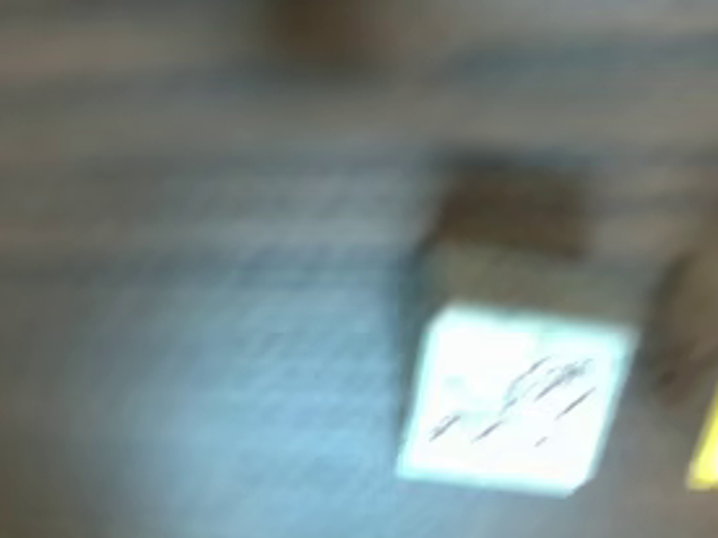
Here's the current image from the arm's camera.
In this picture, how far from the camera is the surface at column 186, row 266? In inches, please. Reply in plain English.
Measured from the camera, the surface at column 186, row 266 is 6.0 inches away.
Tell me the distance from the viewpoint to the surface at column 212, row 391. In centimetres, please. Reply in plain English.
Seen from the camera, the surface at column 212, row 391 lies at a depth of 16.3 centimetres.
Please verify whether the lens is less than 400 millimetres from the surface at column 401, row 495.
Yep.
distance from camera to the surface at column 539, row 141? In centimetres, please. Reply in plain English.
In this image, the depth of the surface at column 539, row 141 is roughly 14.4 centimetres.
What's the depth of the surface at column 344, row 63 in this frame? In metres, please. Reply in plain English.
The surface at column 344, row 63 lies at roughly 0.140 metres from the camera.
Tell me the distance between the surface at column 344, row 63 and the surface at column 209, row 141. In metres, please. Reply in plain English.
The surface at column 209, row 141 lies at a distance from the surface at column 344, row 63 of about 0.026 metres.
